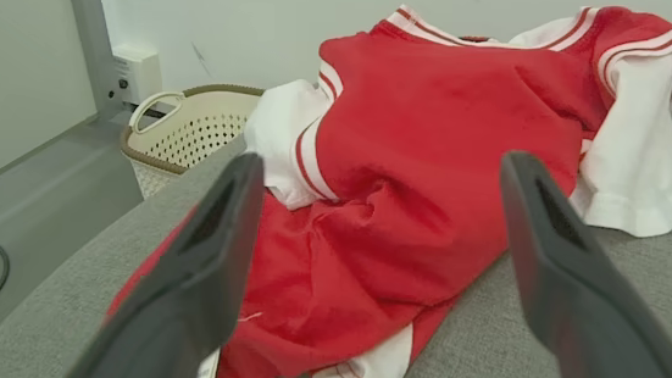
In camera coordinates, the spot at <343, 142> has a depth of 0.294 metres.
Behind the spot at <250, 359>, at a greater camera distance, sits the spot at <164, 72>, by 0.723 metres.
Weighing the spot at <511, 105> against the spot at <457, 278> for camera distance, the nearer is the spot at <457, 278>.
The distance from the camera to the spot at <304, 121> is 0.329 metres.
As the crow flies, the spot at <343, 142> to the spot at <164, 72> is 0.753 metres.
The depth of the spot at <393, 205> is 0.268 metres.
